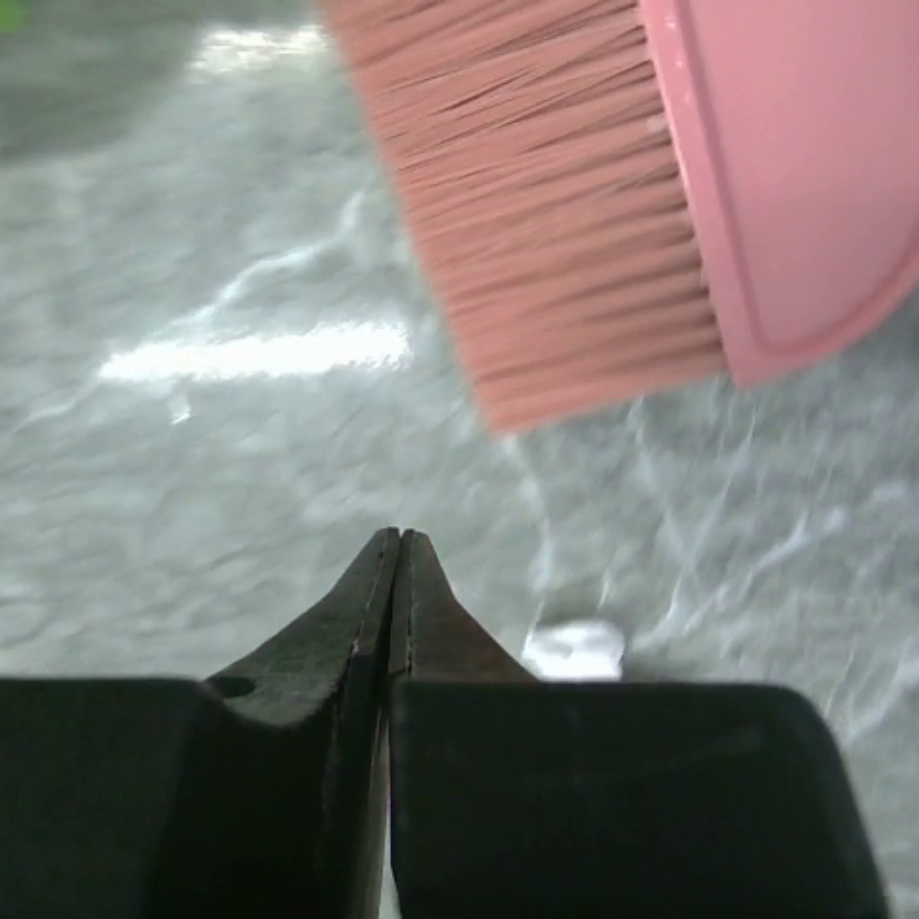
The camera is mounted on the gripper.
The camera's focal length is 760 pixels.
- State whether the brush located at 657,192 appears left or right of the gripper.
= right
- Along the direction of approach, how far does the dustpan located at 820,115 lie ahead of the tips? I need it in cm. Digits only.
= 6.6
- how far forward must the claw go to be level with the brush located at 657,192
I need it in cm. Digits only.
= 6.5
- Give me the side offset to the dustpan located at 820,115, measured from the fingertips. I need it in cm. Digits only. Positive means left.
= -8.3
